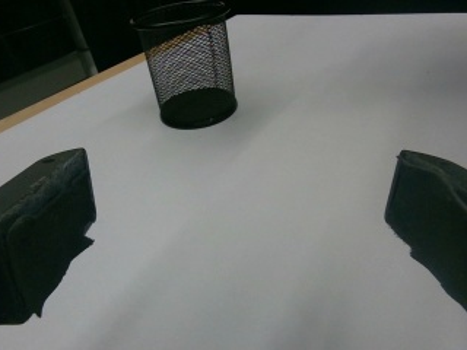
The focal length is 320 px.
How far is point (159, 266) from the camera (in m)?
0.189
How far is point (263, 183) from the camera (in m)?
0.237
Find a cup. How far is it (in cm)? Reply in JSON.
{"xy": [181, 28], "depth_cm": 25.8}
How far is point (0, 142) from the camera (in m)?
0.356
